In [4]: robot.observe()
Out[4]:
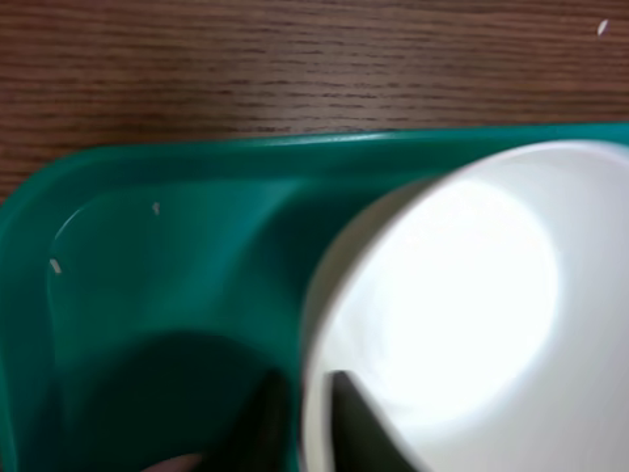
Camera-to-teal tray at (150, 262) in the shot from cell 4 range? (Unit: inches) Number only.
6.2
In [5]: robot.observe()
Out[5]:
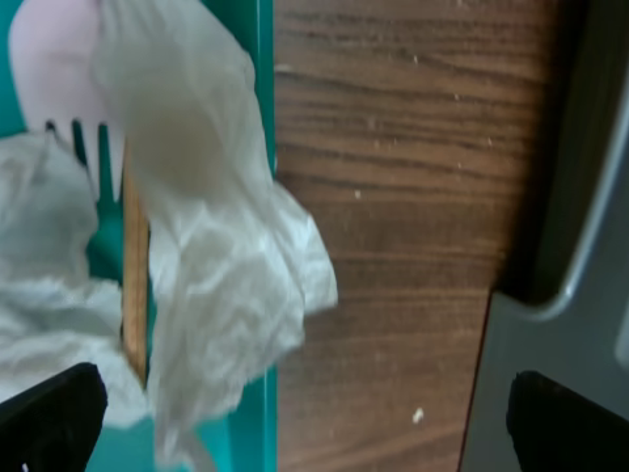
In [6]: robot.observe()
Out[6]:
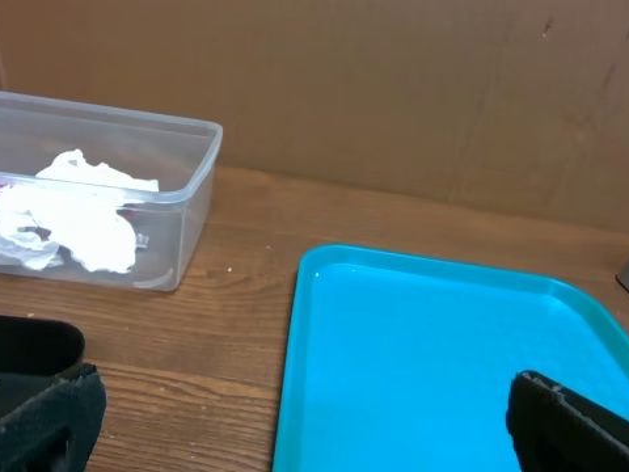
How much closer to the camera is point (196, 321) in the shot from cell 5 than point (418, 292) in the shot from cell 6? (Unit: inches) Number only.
12.4
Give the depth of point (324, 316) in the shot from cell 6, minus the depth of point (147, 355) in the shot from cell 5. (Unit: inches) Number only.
9.0
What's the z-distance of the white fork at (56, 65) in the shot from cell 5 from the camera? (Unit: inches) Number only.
4.1
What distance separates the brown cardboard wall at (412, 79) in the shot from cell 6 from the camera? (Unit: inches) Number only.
21.5
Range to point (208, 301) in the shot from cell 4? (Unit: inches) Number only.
6.4
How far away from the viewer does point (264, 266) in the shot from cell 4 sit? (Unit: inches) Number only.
6.5
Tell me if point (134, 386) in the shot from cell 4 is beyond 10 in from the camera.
no
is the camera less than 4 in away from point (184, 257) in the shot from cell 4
no
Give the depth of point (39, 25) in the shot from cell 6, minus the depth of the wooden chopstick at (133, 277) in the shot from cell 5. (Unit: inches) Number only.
15.9
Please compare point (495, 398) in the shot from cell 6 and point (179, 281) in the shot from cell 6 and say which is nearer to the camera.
point (495, 398) in the shot from cell 6
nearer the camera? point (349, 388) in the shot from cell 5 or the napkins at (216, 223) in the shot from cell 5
napkins at (216, 223) in the shot from cell 5
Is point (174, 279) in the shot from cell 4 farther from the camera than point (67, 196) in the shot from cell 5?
yes
